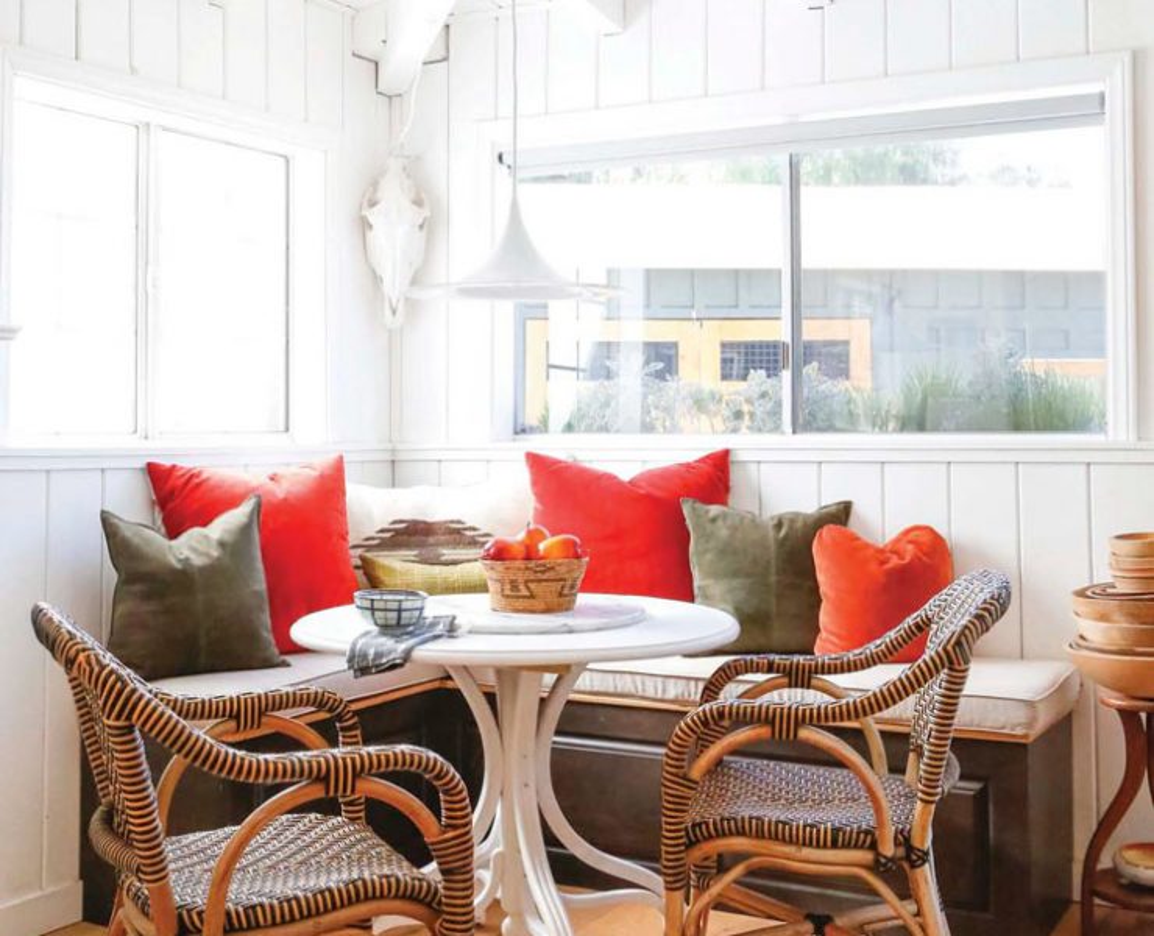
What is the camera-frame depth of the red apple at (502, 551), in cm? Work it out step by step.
Opposite edges: (482, 551), (526, 551)
Actual size across the view ≈ 8.8 cm
Size in the image = 526 - 482 = 44 px
Focal length ≈ 1300 px
Distance from the camera = focal length × actual size / size in the image = 1300 × 8.8 / 44 = 260.0 cm
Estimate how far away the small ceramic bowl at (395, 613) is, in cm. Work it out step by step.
Opposite edges: (354, 604), (426, 606)
Actual size across the view ≈ 13.4 cm
Size in the image = √((426 - 354)² + (606 - 604)²) = 72 px
Distance from the camera = focal length × actual size / size in the image = 1300 × 13.4 / 72 = 241.9 cm
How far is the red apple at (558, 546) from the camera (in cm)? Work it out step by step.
Opposite edges: (538, 549), (581, 546)
Actual size across the view ≈ 8.7 cm
Size in the image = √((581 - 538)² + (549 - 546)²) = 43 px
Distance from the camera = focal length × actual size / size in the image = 1300 × 8.7 / 43 = 263.0 cm
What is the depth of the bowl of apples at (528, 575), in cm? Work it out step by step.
Opposite edges: (482, 560), (588, 560)
Actual size across the view ≈ 21.2 cm
Size in the image = 588 - 482 = 106 px
Distance from the camera = focal length × actual size / size in the image = 1300 × 21.2 / 106 = 260.0 cm
